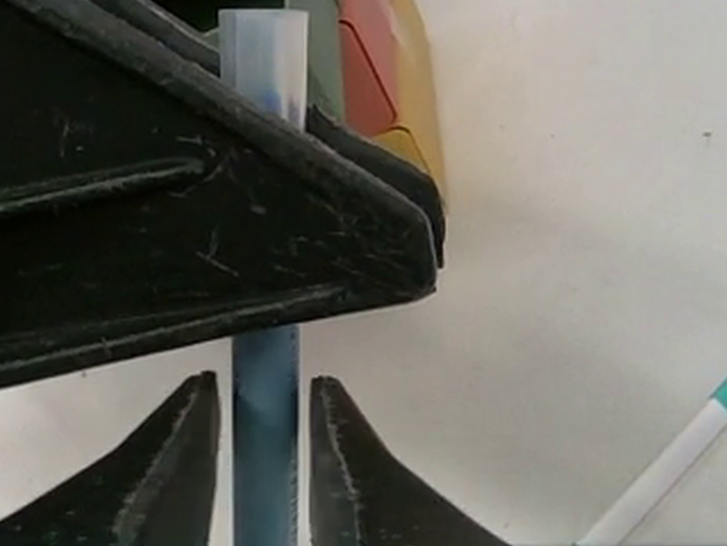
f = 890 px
I'm trying to figure out how much farther back the point at (x=512, y=267) is than the point at (x=112, y=296). Any idea? Report lengths in centimeters. Just the number.

36.4

Estimate the distance from the camera to the point at (x=123, y=333). Report lengths in centimeters. Just the number.

12.5

Length of the straight line joining the point at (x=407, y=353) and the point at (x=512, y=267)? Report lengths in centimeters. Just the number.

7.4

